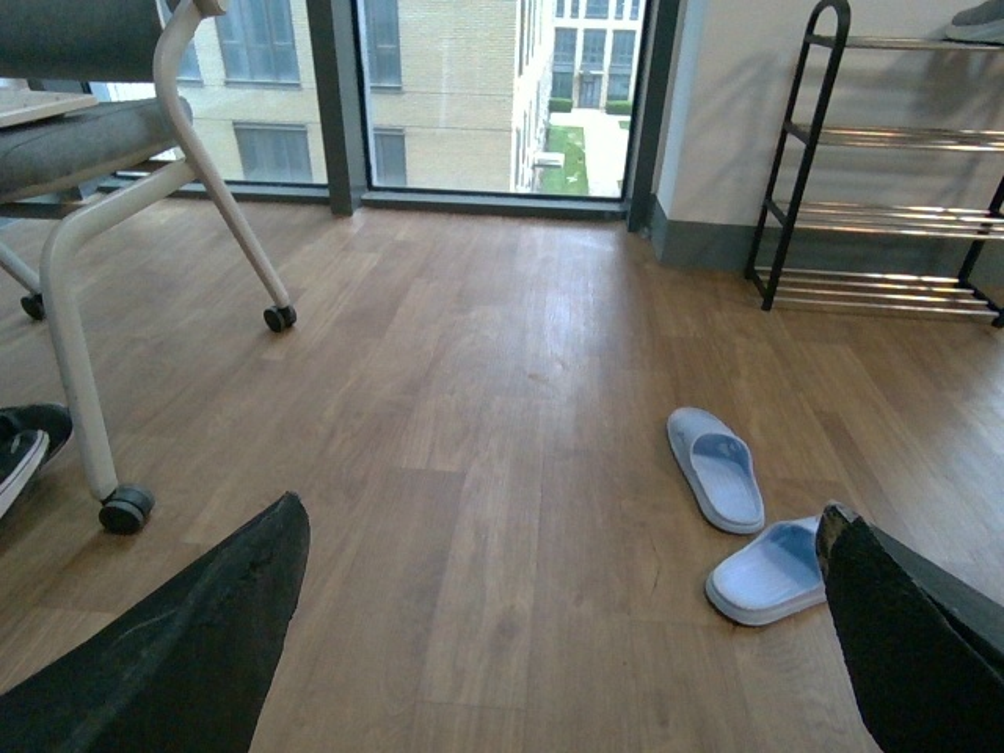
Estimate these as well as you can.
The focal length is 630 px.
Q: If the black caster wheel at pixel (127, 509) were stacked directly on top of the pale blue slide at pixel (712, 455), which way would the black caster wheel have to shift sideways in the image: left or right?
A: Right
Q: To guard the black caster wheel against a sideways collision with the pale blue slide, on which side of the black caster wheel should a bumper go, left or right?
A: Right
